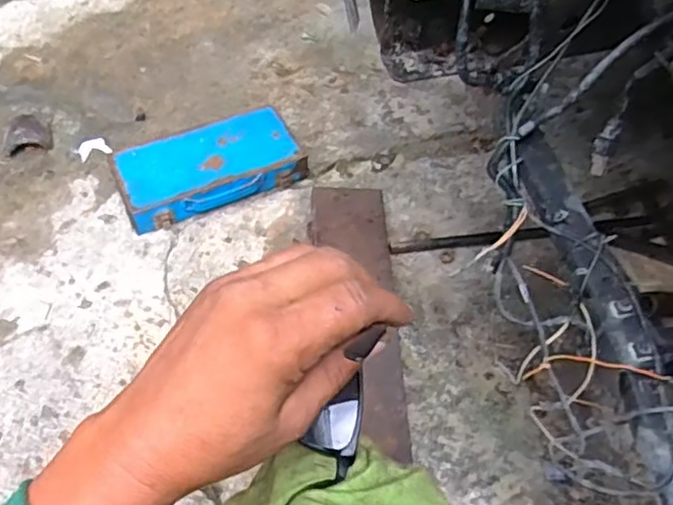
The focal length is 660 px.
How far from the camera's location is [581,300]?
637mm

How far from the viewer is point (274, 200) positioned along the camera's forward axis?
1087mm

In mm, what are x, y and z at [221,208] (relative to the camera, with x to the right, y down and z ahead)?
(-190, -72, 1072)

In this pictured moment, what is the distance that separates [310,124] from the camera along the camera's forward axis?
4.182 feet

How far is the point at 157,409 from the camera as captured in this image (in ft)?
0.897

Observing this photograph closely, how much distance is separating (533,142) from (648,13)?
168 millimetres

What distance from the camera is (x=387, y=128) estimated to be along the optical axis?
50.37 inches

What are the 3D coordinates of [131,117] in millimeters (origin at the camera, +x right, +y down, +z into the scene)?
(-399, -263, 1254)

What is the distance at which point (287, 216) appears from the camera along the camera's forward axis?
1063 millimetres

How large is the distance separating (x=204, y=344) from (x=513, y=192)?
0.489 metres

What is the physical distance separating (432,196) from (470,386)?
13.82 inches

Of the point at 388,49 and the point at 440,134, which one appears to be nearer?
the point at 388,49

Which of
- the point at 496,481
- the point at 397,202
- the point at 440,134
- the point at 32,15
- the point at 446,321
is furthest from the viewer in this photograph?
the point at 32,15

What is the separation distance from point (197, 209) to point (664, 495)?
760mm

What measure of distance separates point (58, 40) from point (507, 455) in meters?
1.221

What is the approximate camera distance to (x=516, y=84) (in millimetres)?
730

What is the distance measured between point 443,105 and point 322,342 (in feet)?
3.772

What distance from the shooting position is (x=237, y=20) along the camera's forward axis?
1472 mm

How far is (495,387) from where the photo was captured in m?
0.925

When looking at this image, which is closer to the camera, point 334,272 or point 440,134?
point 334,272

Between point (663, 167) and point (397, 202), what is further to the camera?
point (663, 167)

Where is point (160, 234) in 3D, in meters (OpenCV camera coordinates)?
(-0.292, -0.030, 1.071)

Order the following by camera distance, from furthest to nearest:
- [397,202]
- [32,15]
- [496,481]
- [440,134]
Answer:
[32,15] → [440,134] → [397,202] → [496,481]
